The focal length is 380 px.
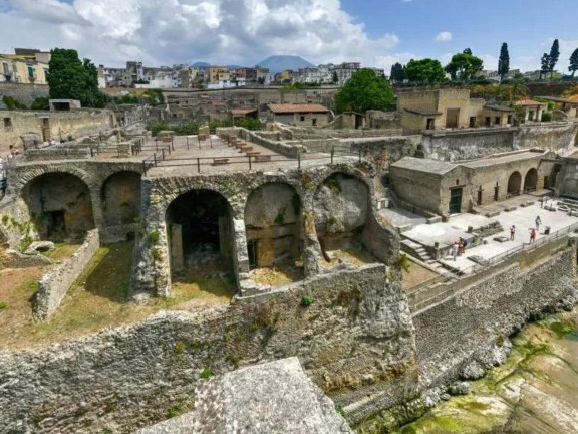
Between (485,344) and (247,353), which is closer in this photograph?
(247,353)

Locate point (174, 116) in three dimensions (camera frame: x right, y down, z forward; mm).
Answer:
(-17953, -15757, 59306)

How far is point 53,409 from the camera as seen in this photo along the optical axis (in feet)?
35.7

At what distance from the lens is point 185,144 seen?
27.6 meters

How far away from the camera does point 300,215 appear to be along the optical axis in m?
15.9

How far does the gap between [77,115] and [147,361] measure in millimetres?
35347

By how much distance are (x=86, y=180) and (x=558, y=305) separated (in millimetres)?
27452

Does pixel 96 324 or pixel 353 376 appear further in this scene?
pixel 353 376

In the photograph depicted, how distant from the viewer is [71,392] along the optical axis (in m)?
11.0

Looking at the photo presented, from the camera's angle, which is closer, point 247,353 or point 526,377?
point 247,353

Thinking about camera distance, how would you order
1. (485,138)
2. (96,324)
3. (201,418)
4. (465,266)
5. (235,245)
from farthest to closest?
(485,138), (465,266), (235,245), (96,324), (201,418)

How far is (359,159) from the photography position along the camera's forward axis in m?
16.9

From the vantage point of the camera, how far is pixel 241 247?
1422 centimetres

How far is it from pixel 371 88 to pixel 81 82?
40.8m

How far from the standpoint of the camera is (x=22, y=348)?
10.6m

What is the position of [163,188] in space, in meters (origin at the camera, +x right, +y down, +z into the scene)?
(-4.68, -1.06, 14.09)

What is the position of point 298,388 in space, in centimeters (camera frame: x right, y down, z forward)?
(14, 258, 575)

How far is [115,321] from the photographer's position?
472 inches

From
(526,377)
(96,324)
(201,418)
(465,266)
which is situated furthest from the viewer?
(465,266)

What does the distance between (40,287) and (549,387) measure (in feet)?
67.9

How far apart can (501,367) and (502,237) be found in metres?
9.34

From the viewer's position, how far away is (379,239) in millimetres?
16585

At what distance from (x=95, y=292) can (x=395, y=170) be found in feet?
78.2
